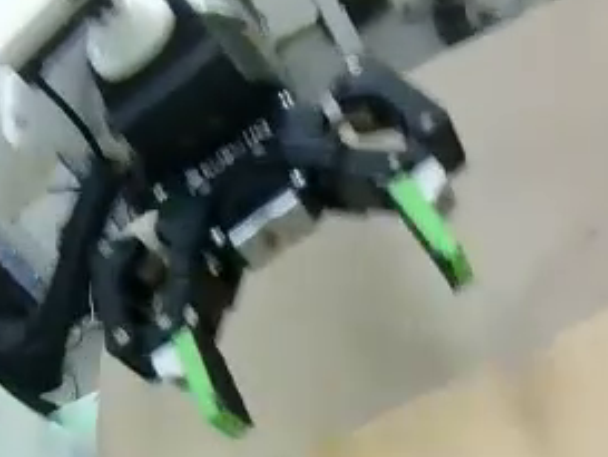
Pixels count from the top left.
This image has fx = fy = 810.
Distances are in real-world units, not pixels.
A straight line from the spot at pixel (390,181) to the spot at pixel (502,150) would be 13.7 inches long.
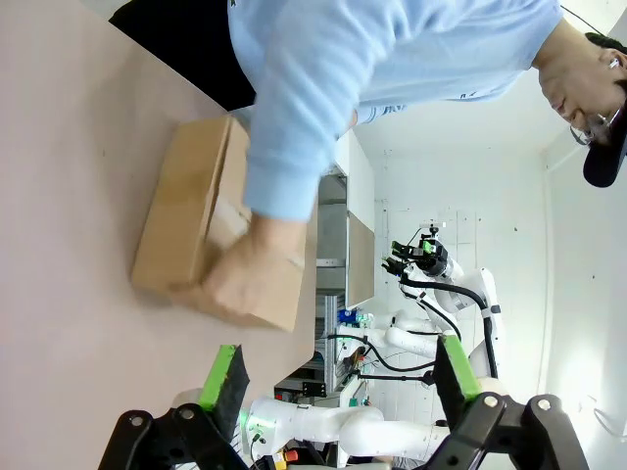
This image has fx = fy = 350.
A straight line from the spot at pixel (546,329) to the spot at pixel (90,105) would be 146.0 inches long.
